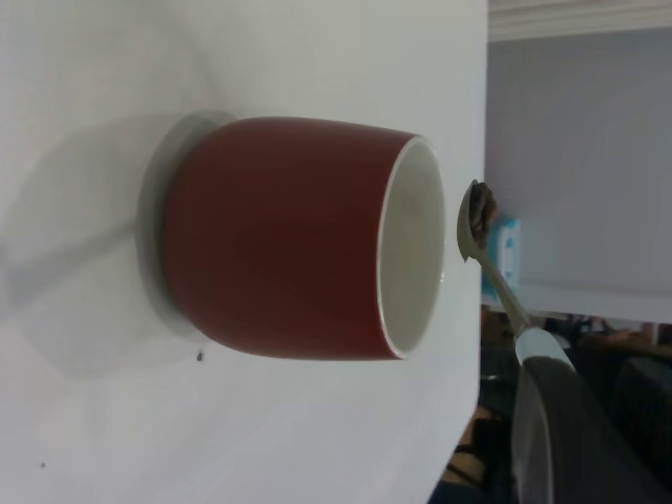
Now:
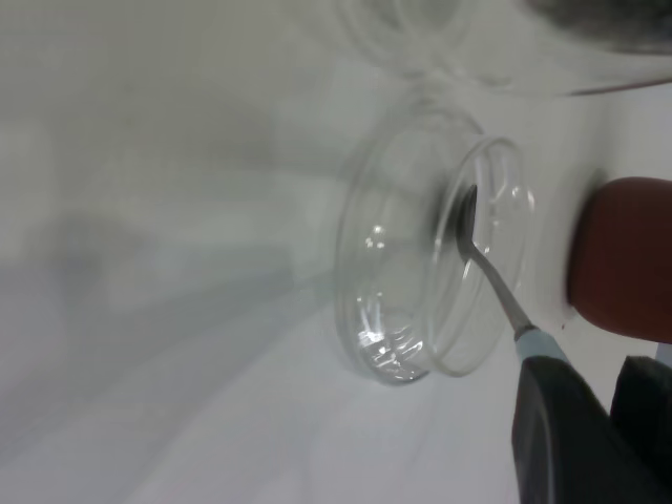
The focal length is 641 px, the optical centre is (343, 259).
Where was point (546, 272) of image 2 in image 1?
[80, 314]
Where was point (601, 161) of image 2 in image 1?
[194, 103]
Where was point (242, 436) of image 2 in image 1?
out of view
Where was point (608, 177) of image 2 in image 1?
[235, 121]
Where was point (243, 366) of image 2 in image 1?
out of view
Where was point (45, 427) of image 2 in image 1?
out of view
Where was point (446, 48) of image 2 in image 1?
out of view
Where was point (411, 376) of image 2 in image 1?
out of view
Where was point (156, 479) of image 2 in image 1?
out of view
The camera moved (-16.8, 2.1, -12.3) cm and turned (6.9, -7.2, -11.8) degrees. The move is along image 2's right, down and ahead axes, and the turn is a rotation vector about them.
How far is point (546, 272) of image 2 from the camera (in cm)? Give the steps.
In image 1: (80, 314)
Lens distortion: small
Without the rotation = (80, 314) rotated by (-6.9, 7.2, 11.8) degrees = (154, 343)
Shift in x = 154 - 546 = -392 px
Pixels from centre = 154 - 343 = -189 px
Depth = (focal length * move right - pixels from centre * move ahead) / shift = (641 * (-16.8) - (-189) * (-12.3)) / (-392) = (-10768.8 - 2324.7) / (-392) = -13093.5 / (-392) = 33.4 cm
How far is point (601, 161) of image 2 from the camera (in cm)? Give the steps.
In image 1: (194, 103)
Lens distortion: small
Without the rotation = (194, 103) rotated by (-6.9, 7.2, 11.8) degrees = (305, 167)
Shift in x = 305 - 601 = -296 px
Pixels from centre = 305 - 343 = -38 px
Depth = (focal length * move right - pixels from centre * move ahead) / shift = (641 * (-16.8) - (-38) * (-12.3)) / (-296) = (-10768.8 - 467.4) / (-296) = -11236.2 / (-296) = 38.0 cm
